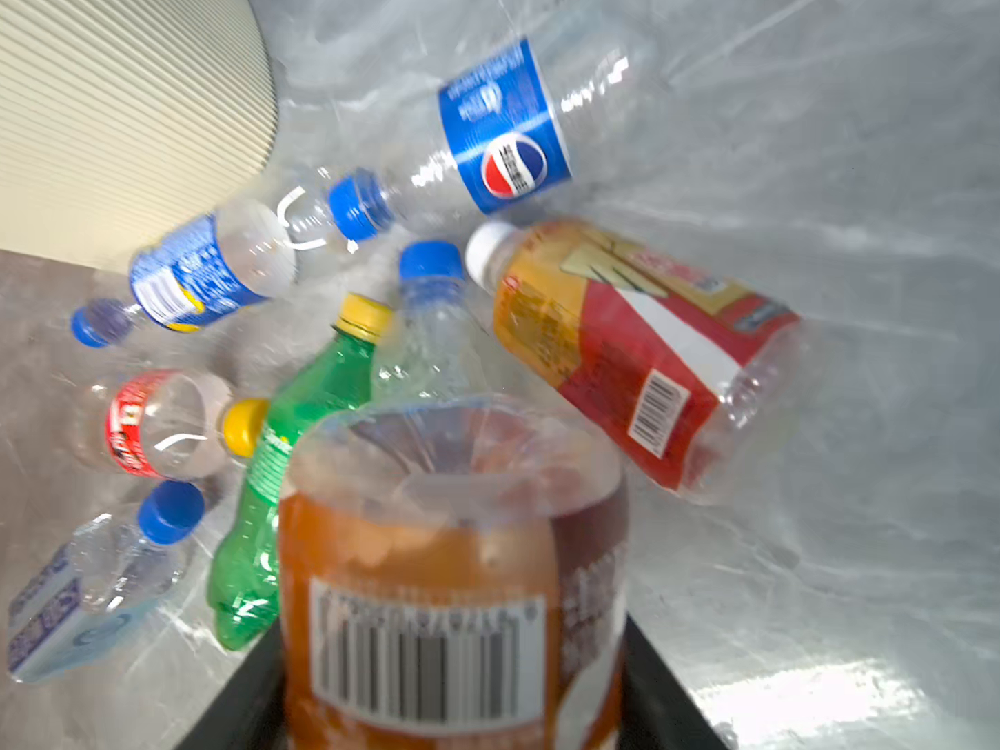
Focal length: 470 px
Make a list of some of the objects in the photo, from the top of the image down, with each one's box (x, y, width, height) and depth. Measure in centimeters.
1. clear blue-capped bottle: [333, 1, 341, 231]; 17.6 cm
2. clear blue-capped bottle: [71, 166, 319, 182]; 24.1 cm
3. clear blue-capped bottle: [372, 241, 139, 162]; 18.9 cm
4. green plastic bottle: [207, 294, 185, 357]; 20.8 cm
5. clear blue-capped bottle: [6, 481, 199, 201]; 26.4 cm

